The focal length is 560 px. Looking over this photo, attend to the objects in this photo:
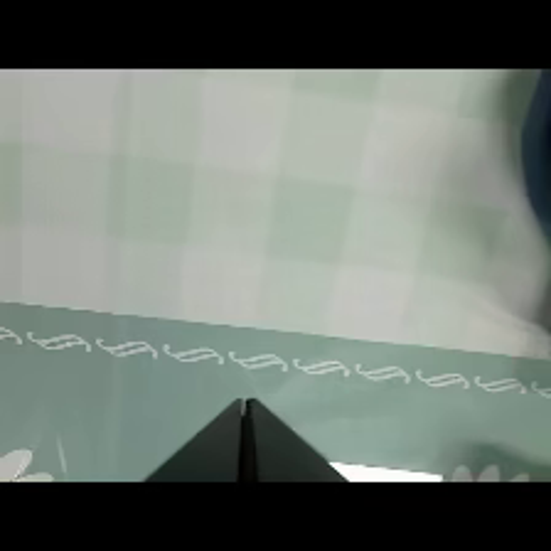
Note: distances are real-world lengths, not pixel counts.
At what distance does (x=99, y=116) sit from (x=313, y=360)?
0.176 m

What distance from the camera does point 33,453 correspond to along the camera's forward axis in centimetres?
33.7

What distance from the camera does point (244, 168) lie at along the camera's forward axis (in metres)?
0.287

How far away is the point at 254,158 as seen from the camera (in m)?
0.286

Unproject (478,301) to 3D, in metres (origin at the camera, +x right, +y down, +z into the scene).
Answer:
(0.137, -0.003, 0.324)

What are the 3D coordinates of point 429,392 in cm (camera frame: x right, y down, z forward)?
(11.6, 5.3, 34.5)

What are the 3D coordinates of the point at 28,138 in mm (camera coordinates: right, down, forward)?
(-102, -81, 274)

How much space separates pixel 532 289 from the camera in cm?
32.4

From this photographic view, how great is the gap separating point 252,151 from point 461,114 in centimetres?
10.7

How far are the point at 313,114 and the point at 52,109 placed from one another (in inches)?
4.96

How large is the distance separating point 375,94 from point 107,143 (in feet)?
0.439

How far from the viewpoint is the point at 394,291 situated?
0.318 m

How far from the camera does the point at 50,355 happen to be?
317mm

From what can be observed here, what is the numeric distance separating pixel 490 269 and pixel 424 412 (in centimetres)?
9.6

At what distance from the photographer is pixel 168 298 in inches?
12.24

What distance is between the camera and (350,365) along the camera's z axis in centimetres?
33.5

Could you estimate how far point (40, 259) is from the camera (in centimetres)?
29.7

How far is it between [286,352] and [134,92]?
0.162m
